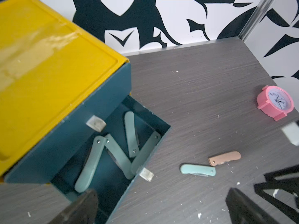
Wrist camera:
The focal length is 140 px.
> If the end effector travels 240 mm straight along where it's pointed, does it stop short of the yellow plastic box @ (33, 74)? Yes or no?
No.
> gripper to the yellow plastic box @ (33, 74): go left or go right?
Left.
